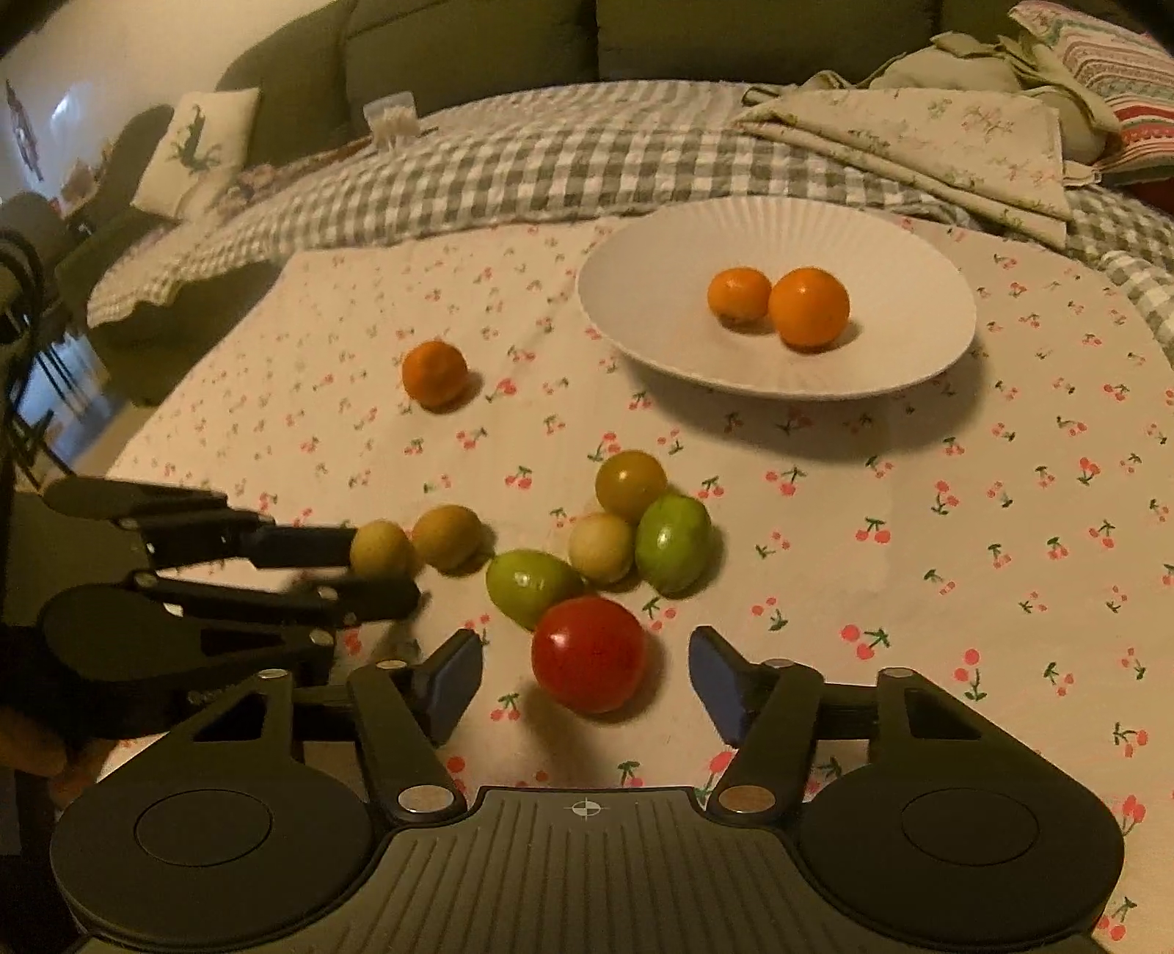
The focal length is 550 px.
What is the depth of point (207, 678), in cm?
10.6
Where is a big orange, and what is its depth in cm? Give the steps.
Pixel: (434, 372)
Edges: (403, 387), (465, 361)
Size in pixels = sqrt((465 - 403)^2 + (387 - 361)^2) = 67 px
Real size ≈ 3.7 cm
Depth = focal length * real size / size in pixels = 550 * 3.7 / 67 = 30.4 cm
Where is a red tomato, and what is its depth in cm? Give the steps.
Pixel: (588, 650)
Edges: (536, 627), (640, 679)
Size in pixels = sqrt((640 - 536)^2 + (679 - 627)^2) = 116 px
Real size ≈ 3.6 cm
Depth = focal length * real size / size in pixels = 550 * 3.6 / 116 = 17.1 cm
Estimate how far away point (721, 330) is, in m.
0.286
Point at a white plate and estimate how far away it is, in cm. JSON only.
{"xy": [646, 279], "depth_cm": 29.8}
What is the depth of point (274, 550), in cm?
19.4
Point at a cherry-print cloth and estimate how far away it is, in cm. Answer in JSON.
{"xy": [976, 528], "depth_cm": 18.2}
